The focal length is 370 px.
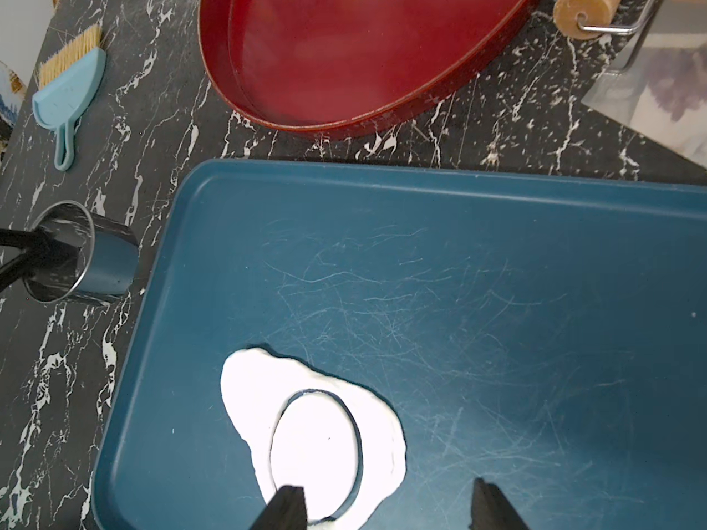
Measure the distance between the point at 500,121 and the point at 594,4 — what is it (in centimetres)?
6.5

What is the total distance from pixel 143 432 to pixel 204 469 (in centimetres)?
7.0

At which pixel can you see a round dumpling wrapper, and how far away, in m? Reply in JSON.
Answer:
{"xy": [314, 449], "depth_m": 0.213}

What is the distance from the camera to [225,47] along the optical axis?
0.348m

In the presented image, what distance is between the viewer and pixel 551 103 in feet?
0.678

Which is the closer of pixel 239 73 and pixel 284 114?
pixel 284 114

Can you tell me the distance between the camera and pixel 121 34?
46.0cm

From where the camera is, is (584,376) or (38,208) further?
(38,208)

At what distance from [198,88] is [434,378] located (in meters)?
0.327

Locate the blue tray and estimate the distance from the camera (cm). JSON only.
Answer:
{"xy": [564, 300], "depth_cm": 17.4}

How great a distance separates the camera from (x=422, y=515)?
0.179 meters

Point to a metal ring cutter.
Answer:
(103, 275)

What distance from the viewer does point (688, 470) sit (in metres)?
0.135

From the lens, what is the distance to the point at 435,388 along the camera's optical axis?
0.192 meters

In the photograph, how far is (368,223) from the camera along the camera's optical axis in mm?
239

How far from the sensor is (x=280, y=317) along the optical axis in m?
0.254

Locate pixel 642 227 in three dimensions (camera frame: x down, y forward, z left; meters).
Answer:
(-0.017, 0.166, -0.138)

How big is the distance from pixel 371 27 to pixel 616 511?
1.020ft

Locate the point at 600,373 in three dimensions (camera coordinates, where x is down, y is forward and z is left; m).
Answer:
(0.047, 0.158, -0.114)

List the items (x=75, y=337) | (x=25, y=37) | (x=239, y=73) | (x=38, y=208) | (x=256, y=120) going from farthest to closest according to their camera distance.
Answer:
1. (x=25, y=37)
2. (x=38, y=208)
3. (x=75, y=337)
4. (x=239, y=73)
5. (x=256, y=120)
